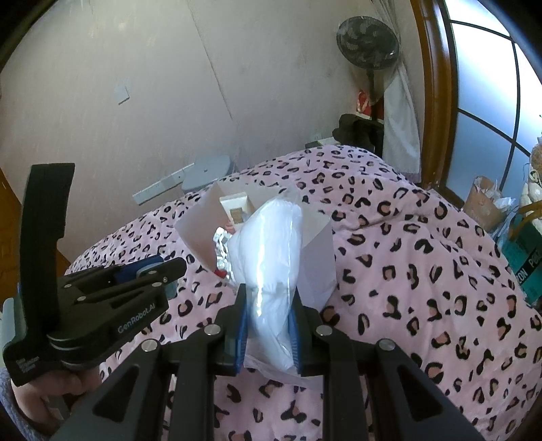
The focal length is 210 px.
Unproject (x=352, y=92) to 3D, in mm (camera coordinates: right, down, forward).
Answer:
(579, -959, 1086)

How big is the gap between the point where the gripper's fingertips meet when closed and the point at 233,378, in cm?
22.8

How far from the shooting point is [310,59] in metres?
0.90

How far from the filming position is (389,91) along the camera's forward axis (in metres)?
0.82

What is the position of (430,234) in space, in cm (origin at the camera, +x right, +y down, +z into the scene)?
(31.3, 0.0, 31.0)

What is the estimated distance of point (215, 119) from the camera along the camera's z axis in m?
1.06

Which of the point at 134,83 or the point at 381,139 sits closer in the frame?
the point at 134,83

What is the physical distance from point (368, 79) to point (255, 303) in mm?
1383

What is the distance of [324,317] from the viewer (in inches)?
11.71

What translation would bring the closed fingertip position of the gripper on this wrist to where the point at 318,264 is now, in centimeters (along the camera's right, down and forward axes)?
(5.7, -0.4, 9.9)

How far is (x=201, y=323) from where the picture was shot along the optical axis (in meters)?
0.33

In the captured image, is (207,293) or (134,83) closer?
(207,293)

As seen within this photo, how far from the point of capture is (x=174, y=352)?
0.07 meters

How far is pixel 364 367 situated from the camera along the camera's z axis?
0.06 meters

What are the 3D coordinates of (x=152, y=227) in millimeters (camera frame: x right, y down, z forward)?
(-371, -22, 608)

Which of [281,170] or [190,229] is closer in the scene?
[190,229]

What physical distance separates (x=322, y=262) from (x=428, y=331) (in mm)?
211

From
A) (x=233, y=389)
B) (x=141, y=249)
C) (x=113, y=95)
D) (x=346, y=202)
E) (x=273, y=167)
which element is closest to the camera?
(x=233, y=389)

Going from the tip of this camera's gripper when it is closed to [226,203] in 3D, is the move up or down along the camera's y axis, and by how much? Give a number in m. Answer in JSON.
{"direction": "up", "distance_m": 0.083}

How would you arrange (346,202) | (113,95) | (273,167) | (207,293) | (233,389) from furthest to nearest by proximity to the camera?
1. (113,95)
2. (273,167)
3. (346,202)
4. (207,293)
5. (233,389)

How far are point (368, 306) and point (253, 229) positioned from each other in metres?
0.26

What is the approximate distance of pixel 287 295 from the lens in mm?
96

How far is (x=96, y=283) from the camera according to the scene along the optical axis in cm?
13.2

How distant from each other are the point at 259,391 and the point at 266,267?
0.25 meters

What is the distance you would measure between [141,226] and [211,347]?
2.331 feet

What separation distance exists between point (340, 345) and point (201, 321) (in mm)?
326

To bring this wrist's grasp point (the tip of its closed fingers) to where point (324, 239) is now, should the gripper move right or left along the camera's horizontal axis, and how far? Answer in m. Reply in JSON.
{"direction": "right", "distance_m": 0.058}
